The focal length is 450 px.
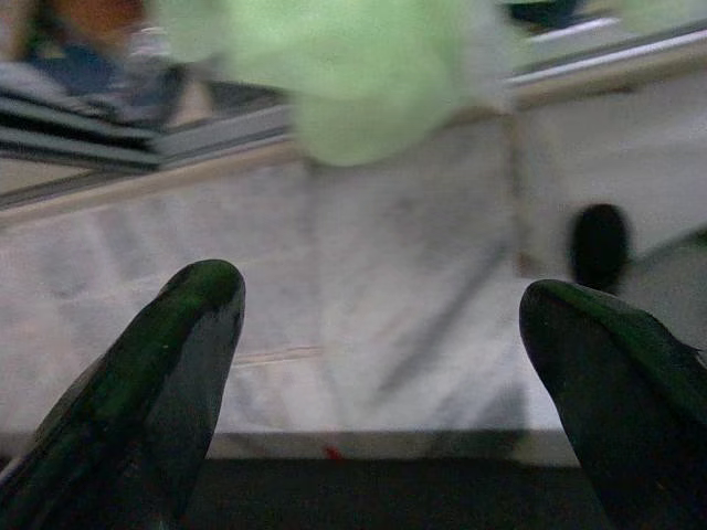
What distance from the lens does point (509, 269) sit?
634 millimetres

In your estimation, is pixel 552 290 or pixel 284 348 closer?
pixel 552 290

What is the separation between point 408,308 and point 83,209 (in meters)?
0.597

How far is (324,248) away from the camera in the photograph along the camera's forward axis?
70.2 centimetres

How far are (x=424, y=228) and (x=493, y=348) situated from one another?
20.8 cm

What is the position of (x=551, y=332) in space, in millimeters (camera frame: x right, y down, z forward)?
(38, 14, 89)

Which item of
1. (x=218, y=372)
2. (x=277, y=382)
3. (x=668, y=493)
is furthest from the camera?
(x=277, y=382)

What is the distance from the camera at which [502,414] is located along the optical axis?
68.8 cm

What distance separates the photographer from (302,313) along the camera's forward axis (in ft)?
2.401

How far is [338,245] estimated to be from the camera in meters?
0.696

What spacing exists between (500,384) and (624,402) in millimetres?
659

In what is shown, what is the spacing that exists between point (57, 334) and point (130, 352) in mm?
948

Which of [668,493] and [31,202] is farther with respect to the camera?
[31,202]

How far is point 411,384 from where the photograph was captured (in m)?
0.719

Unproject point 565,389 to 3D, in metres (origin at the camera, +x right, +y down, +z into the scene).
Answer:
(0.039, 0.023, 0.084)

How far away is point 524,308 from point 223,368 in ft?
0.215

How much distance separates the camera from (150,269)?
30.45 inches

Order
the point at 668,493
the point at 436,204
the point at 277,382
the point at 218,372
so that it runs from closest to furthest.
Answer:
the point at 668,493, the point at 218,372, the point at 436,204, the point at 277,382

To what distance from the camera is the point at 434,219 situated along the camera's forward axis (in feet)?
2.129

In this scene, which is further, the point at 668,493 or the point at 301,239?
the point at 301,239

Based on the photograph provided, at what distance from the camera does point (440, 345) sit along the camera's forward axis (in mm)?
695

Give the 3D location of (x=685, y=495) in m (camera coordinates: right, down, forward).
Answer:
(0.042, 0.030, 0.058)

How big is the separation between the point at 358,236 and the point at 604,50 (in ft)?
1.286
